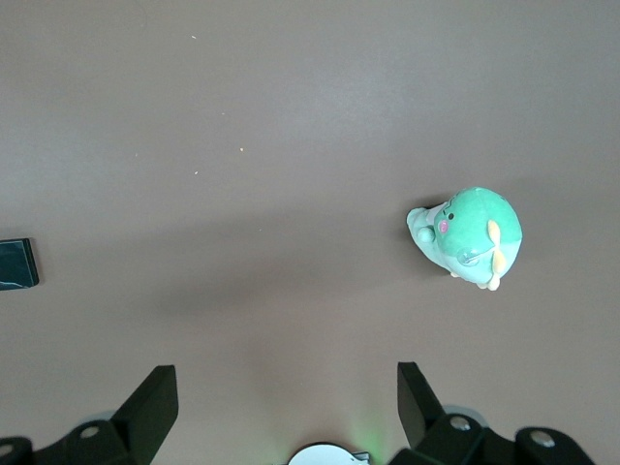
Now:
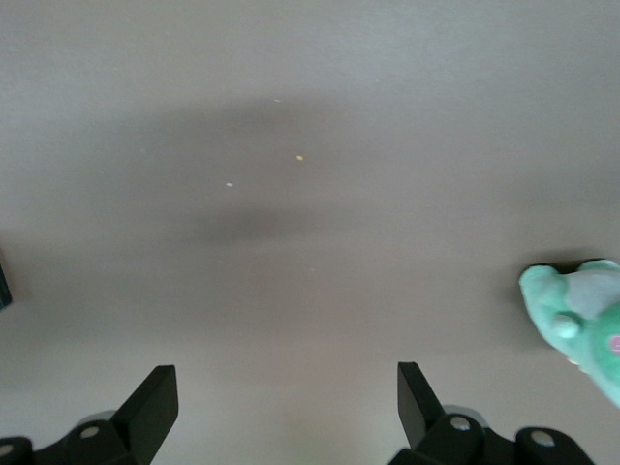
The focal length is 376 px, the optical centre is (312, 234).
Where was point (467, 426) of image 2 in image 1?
on the gripper
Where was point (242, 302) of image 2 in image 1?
[213, 262]
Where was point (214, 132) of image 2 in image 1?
[184, 139]
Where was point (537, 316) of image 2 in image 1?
[415, 238]
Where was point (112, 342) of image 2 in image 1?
[117, 309]
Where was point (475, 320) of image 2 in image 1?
[383, 257]
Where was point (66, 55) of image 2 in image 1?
[87, 99]
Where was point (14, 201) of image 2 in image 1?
[47, 202]
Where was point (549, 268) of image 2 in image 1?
[422, 208]
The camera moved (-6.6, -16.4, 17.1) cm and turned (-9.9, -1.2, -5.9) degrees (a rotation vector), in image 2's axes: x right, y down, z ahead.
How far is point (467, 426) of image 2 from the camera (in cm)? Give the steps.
In image 1: it moves with the camera, so can't triangulate
Depth ≈ 10.1 cm
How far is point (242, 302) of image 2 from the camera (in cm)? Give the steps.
In image 1: (213, 262)
Lens distortion: small
Without the rotation = (213, 262) rotated by (9.9, 1.2, 5.9) degrees = (222, 187)
Shift in y = 187 − 302 = -115 px
Pixels from centre = 187 − 234 = -47 px
Depth = (focal length × move down − pixels from centre × move ahead) / shift = (376 × (-16.4) − (-47) × 17.1) / (-115) = (-6166.4 − (-803.7)) / (-115) = -5362.7 / (-115) = 46.6 cm
